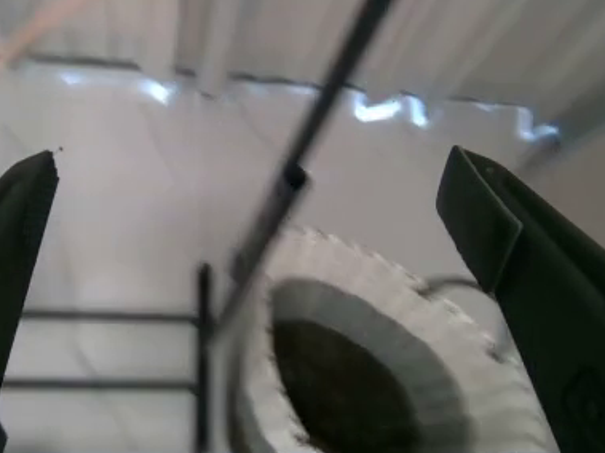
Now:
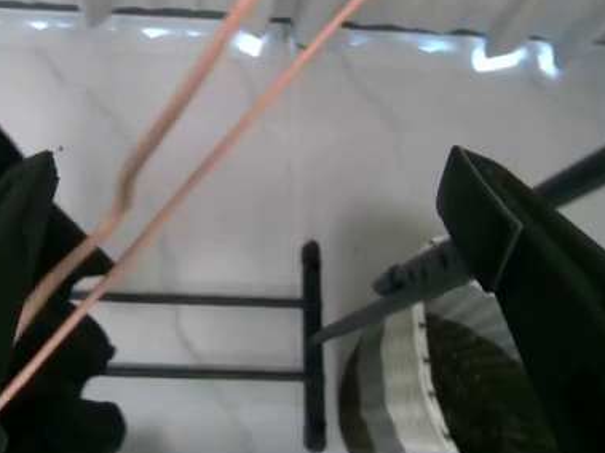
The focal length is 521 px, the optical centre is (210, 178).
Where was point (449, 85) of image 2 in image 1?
[336, 132]
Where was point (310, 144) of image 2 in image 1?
[208, 178]
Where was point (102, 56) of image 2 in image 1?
[20, 98]
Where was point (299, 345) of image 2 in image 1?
[191, 359]
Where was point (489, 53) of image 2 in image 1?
[368, 105]
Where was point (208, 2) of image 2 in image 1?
[119, 53]
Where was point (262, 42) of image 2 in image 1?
[170, 91]
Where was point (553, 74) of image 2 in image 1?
[422, 124]
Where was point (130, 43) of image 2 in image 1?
[48, 88]
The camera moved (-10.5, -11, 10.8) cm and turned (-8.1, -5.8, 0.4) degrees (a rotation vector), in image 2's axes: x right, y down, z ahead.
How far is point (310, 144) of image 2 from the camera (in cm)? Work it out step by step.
Same point in image 1: (208, 178)
Lens distortion: small
Corrected for the turn = (208, 178) rotated by (8.1, 5.8, -0.4) degrees = (261, 103)
Shift in x = 261 − 310 = -49 px
Pixels from centre = 261 − 210 = 51 px
Depth = (focal length × move right − pixels from centre × move ahead) ÷ shift = (521 × (-10.5) − 51 × 10.8) ÷ (-49) = (-5470.5 − 550.8) ÷ (-49) = -6021.3 ÷ (-49) = 122.9 cm
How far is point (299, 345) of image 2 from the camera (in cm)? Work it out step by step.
Same point in image 1: (191, 359)
Lens distortion: small
Corrected for the turn = (191, 359) rotated by (8.1, 5.8, -0.4) degrees = (245, 280)
Shift in y = 280 − 345 = -65 px
Pixels from centre = 280 − 178 = 102 px
Depth = (focal length × move down − pixels from centre × move ahead) ÷ shift = (521 × (-11) − 102 × 10.8) ÷ (-65) = (-5731 − 1101.6) ÷ (-65) = -6832.6 ÷ (-65) = 105.1 cm
